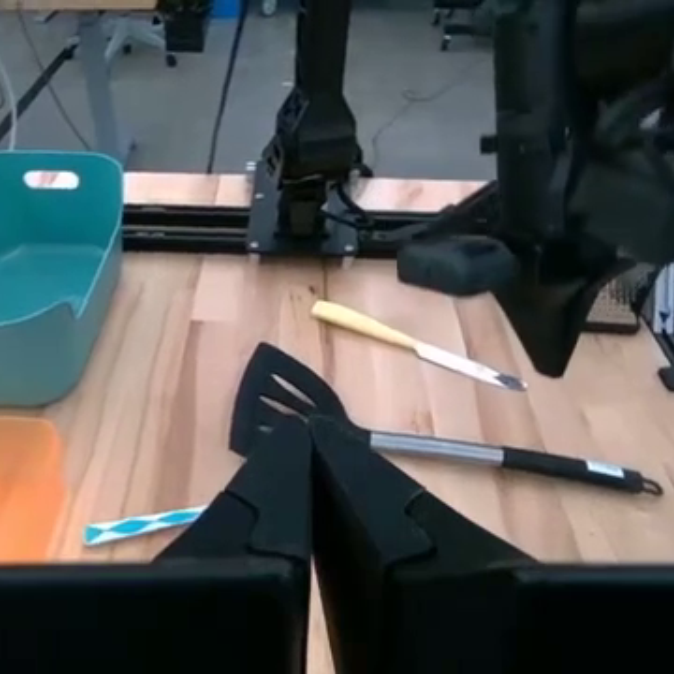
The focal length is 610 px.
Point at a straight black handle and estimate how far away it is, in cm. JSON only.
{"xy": [598, 474], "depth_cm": 47.4}
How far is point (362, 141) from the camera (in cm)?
271.3
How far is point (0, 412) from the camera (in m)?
0.54
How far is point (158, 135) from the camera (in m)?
2.80
